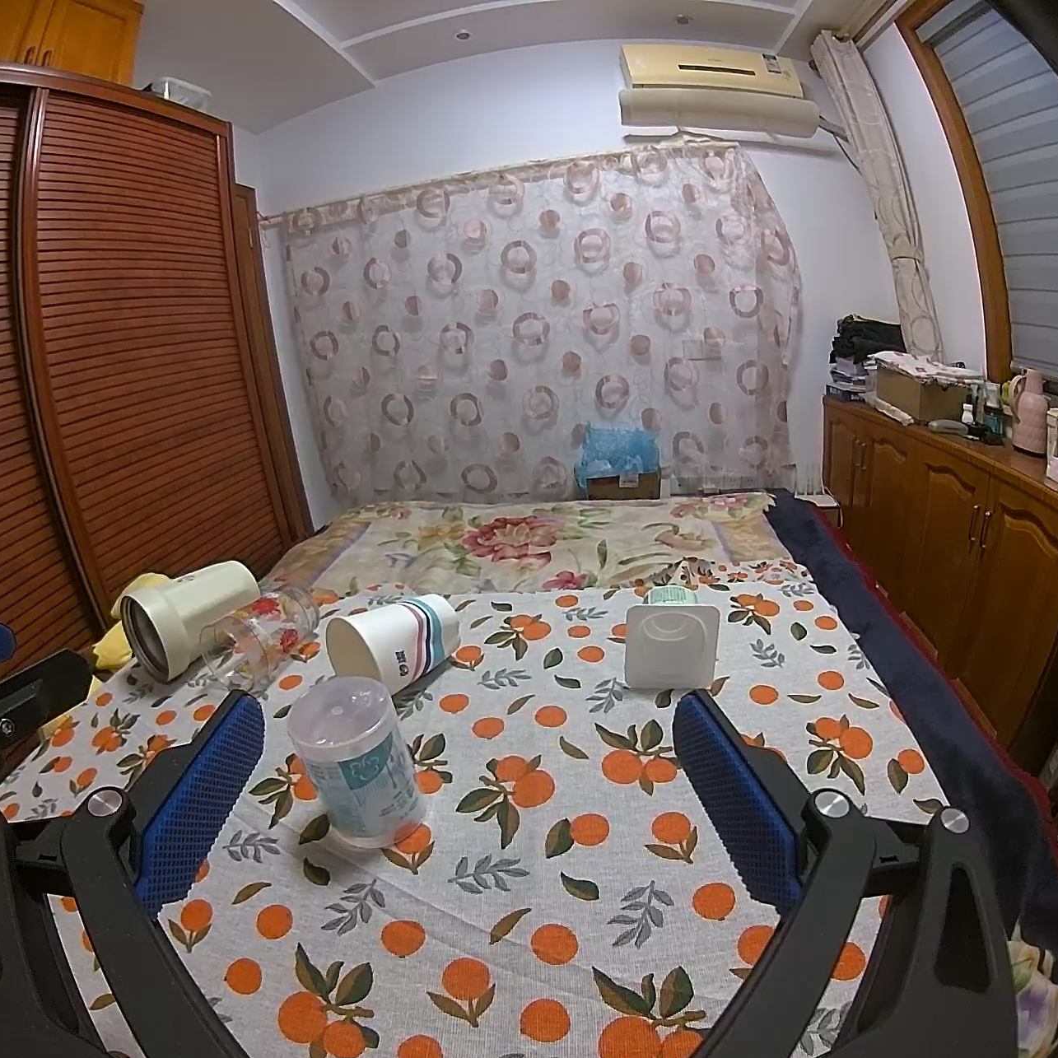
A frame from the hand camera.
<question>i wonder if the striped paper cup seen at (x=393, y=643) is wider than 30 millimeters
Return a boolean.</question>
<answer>True</answer>
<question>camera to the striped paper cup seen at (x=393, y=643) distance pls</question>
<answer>~342 millimeters</answer>
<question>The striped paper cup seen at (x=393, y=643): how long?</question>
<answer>~102 millimeters</answer>
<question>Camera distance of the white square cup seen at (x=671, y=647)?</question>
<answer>~317 millimeters</answer>
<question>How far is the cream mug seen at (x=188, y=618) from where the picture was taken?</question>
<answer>~413 millimeters</answer>
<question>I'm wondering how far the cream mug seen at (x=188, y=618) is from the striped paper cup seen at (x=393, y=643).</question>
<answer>~218 millimeters</answer>
